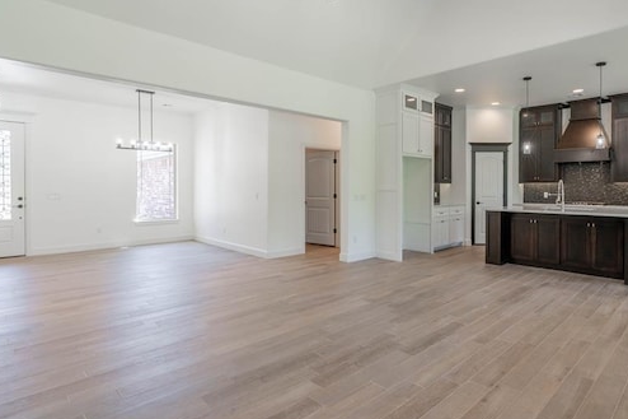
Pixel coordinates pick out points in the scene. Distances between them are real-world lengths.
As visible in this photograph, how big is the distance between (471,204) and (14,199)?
9173 mm

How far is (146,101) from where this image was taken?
7.80 meters

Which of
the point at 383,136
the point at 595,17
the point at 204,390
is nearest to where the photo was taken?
the point at 204,390

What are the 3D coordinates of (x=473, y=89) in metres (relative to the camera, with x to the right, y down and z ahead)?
(2.87, -2.15, 6.32)

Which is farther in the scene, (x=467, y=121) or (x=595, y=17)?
(x=467, y=121)

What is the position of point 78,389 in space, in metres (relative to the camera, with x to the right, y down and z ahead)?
(-1.55, 1.18, 2.64)

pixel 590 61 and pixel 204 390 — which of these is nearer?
pixel 204 390

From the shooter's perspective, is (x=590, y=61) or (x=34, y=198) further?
(x=34, y=198)

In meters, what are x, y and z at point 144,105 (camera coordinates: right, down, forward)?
(-3.62, -2.26, 8.10)

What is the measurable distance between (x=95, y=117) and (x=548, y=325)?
883 cm

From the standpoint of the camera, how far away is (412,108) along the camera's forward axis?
6.41m

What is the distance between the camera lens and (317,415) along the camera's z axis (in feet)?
7.32

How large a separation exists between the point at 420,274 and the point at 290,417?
3648mm

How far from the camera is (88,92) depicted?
7.07 metres

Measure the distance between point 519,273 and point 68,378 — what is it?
17.9 ft

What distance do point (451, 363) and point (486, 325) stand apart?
91 centimetres

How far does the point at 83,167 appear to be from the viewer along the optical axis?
26.4 feet

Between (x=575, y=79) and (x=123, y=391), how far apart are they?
7.05 m

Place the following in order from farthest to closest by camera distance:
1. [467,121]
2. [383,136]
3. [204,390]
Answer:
[467,121] → [383,136] → [204,390]

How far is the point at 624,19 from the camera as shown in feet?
11.8

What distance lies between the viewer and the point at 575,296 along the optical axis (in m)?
4.25

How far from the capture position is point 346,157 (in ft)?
20.8

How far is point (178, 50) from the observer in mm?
4252
